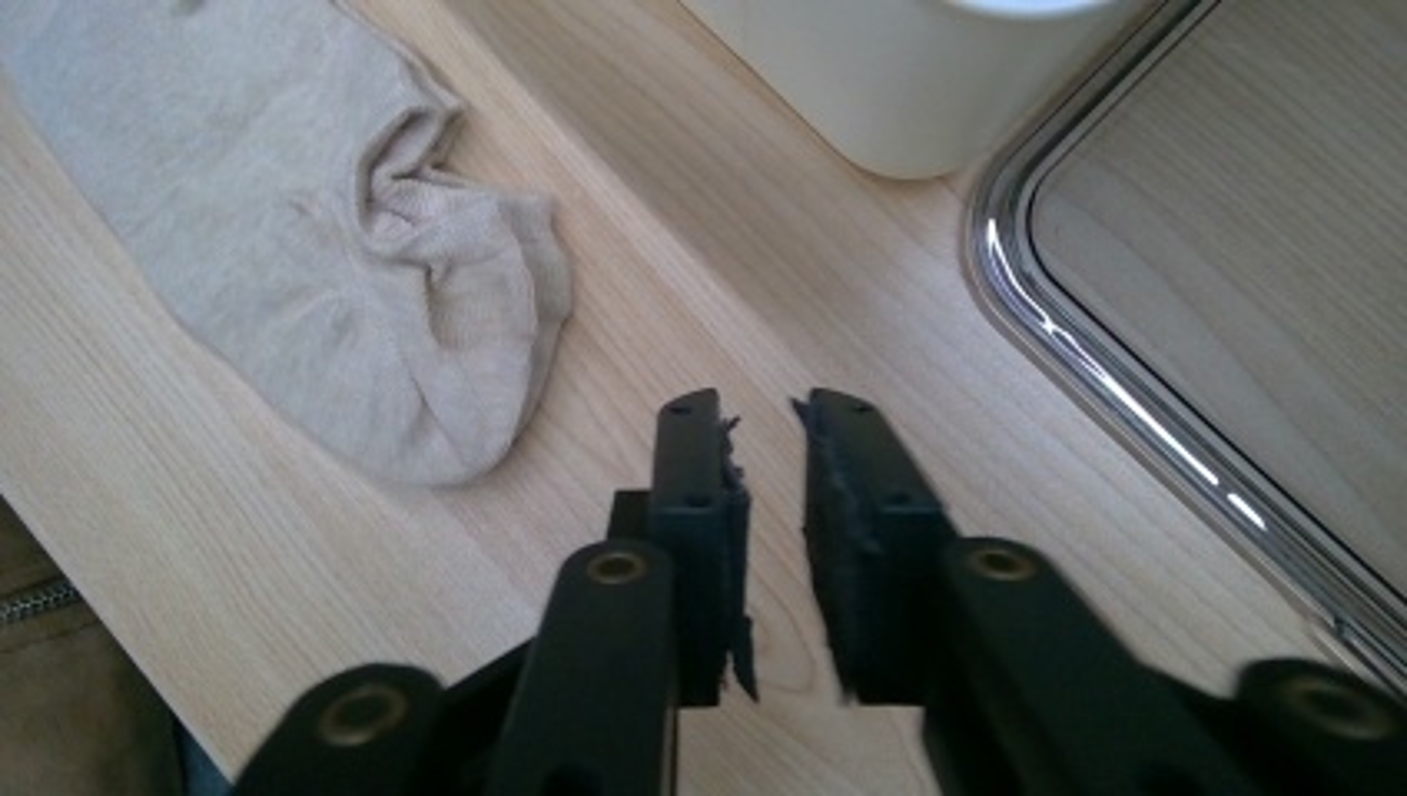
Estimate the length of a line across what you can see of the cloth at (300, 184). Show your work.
Physical size ≈ 9.1 cm
Edges: (173, 312), (419, 66)
Size in the image = √((419 − 173)² + (312 − 66)²) = 348 px
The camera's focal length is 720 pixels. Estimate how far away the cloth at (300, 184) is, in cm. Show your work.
Depth = focal length × physical size / size in the image = 720 × 9.1 / 348 = 18.8 cm
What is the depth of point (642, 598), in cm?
6.6
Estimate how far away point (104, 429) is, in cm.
18.3
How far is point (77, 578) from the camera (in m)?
0.18
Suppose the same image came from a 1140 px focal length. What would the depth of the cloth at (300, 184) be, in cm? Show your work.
Depth = focal length × physical size / size in the image = 1140 × 9.1 / 348 = 29.8 cm
